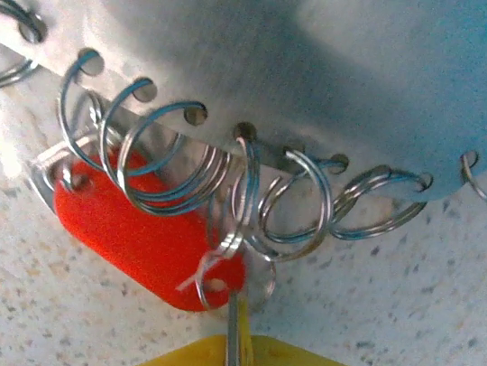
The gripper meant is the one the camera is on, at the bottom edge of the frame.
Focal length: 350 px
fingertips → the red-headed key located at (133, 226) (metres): 0.044
